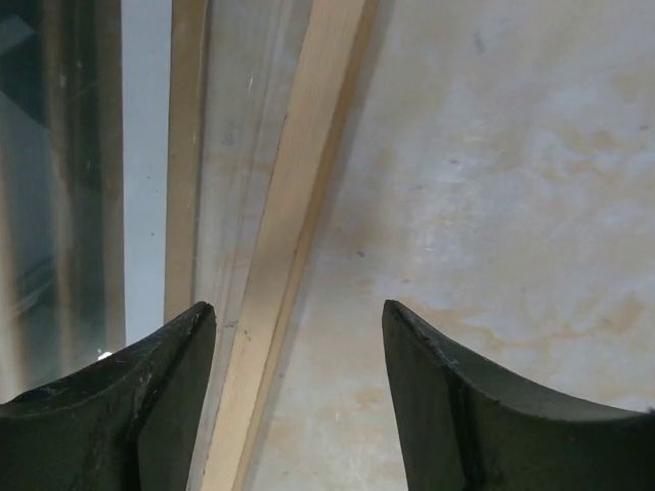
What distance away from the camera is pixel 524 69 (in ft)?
0.495

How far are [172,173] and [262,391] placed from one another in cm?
10.3

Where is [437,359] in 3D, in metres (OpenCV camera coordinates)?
(0.023, 0.024, 0.095)

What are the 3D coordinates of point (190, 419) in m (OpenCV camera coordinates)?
(-0.036, 0.046, 0.115)

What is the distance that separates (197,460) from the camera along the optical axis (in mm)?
215

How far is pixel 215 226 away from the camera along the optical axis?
0.562ft

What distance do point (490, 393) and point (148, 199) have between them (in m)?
0.138

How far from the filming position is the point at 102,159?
0.523ft

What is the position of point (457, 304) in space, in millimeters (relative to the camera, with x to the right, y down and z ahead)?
(54, 24, 184)

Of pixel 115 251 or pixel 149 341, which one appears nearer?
pixel 149 341

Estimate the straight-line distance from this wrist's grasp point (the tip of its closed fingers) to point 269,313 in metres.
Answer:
0.034

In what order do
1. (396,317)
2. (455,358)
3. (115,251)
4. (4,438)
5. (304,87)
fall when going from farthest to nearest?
(115,251), (304,87), (396,317), (455,358), (4,438)

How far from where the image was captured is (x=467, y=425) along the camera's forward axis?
0.074 metres

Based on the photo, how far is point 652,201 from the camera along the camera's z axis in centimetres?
16.8

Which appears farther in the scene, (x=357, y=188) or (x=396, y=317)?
(x=357, y=188)

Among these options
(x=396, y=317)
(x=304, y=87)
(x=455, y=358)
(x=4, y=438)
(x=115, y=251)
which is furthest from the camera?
(x=115, y=251)

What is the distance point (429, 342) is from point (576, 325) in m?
0.115

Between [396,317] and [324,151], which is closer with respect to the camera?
[396,317]

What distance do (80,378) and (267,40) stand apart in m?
0.118

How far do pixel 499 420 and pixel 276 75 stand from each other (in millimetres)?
129

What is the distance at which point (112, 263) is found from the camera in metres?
0.175

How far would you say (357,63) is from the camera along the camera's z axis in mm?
149

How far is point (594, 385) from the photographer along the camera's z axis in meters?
0.199

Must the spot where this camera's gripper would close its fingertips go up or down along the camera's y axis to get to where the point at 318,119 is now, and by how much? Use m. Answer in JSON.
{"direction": "up", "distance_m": 0.065}

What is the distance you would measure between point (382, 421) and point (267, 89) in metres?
0.155

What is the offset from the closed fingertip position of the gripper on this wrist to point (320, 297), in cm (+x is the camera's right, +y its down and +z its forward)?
(0.7, 0.0, 3.5)

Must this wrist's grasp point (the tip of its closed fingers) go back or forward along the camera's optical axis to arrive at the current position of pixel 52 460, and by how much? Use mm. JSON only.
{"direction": "back", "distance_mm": 96}
